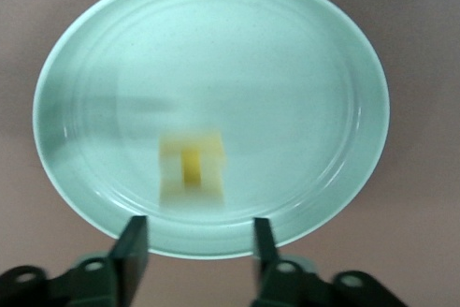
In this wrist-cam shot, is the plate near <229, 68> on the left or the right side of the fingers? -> right
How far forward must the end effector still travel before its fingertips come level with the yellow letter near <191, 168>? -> about 8.1 cm
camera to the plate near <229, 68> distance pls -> about 20.7 cm
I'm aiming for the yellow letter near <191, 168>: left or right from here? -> left
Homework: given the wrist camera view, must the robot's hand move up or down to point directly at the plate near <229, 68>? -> up
